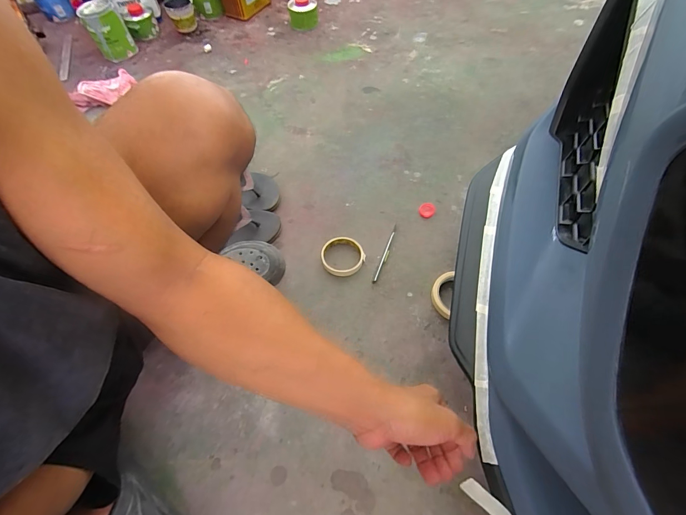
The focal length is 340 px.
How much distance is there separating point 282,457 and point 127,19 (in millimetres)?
1389

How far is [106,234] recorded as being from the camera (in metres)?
0.218

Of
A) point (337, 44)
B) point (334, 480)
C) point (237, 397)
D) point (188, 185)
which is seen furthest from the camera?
point (337, 44)

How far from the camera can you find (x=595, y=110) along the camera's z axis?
44.6 centimetres

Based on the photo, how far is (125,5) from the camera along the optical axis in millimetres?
1110

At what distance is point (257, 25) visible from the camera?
1.148 m

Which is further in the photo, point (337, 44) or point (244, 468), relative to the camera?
point (337, 44)

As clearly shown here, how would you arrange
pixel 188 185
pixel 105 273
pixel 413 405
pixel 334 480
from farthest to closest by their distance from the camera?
1. pixel 334 480
2. pixel 188 185
3. pixel 413 405
4. pixel 105 273

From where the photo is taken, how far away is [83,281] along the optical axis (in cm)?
24.8

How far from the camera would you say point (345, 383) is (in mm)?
303

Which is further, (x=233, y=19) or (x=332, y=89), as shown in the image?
(x=233, y=19)

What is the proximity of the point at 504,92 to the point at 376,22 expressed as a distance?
0.523 metres

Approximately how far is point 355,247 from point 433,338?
233 mm

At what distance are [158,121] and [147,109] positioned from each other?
0.63 inches

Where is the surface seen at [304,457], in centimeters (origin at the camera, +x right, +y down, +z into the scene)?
(-6.0, 31.0, 52.4)

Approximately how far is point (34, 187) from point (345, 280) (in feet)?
1.721

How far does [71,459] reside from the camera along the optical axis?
333mm

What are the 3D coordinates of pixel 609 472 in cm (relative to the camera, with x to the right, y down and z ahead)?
(14.8, 12.0, 18.8)

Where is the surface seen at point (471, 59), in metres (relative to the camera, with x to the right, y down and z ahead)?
(0.382, -0.587, 1.002)

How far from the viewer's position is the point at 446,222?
2.418ft

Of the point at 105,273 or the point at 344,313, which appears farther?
the point at 344,313

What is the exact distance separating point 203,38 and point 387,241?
3.227 feet

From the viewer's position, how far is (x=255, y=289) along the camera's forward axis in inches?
12.11
